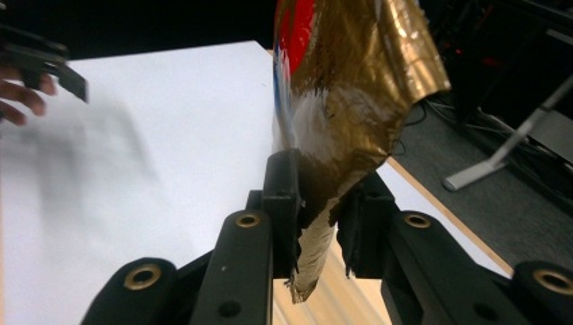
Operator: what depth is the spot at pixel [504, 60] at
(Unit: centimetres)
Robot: ~167.4 centimeters.
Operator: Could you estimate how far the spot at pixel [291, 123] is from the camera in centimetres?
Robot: ~9.7 centimeters.
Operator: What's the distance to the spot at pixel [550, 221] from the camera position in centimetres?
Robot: ~140.9 centimeters.
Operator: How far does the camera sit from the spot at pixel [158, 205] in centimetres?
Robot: ~36.6 centimeters.
